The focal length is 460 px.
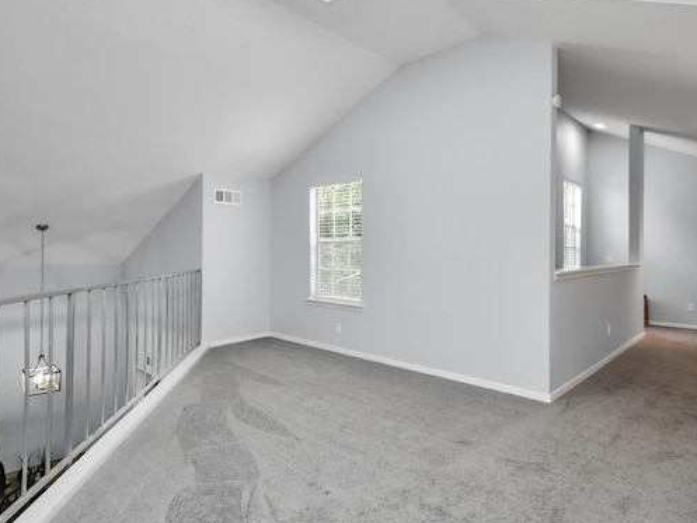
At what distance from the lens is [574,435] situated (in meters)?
2.99

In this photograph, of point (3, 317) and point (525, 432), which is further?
point (3, 317)

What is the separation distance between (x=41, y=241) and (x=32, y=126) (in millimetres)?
2350

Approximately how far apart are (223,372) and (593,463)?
3.16 m

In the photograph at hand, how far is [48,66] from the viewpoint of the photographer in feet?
10.6

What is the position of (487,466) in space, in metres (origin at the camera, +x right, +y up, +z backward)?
(0.76, -1.12, -2.58)

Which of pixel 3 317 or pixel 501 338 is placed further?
pixel 3 317

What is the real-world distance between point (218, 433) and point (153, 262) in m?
3.87

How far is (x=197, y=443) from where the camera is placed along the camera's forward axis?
2879 millimetres

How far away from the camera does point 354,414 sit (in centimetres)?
338

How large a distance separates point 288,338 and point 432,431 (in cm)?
311

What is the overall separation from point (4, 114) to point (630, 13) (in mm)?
4325

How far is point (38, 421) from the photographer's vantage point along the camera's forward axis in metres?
6.43

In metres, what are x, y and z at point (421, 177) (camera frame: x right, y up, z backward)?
(0.71, 0.82, -4.48)

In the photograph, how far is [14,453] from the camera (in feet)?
20.4

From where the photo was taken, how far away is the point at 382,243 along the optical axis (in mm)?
4833

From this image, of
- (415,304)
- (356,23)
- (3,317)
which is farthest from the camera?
(3,317)

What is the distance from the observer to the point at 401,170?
4.65 metres

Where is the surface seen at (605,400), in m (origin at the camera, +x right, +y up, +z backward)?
(2.01, -1.08, -3.64)

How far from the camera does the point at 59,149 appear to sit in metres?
4.06

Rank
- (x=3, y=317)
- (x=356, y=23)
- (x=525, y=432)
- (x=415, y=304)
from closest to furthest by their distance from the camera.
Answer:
(x=525, y=432) → (x=356, y=23) → (x=415, y=304) → (x=3, y=317)

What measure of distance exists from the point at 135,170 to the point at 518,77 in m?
3.78

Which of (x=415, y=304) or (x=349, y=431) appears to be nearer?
(x=349, y=431)
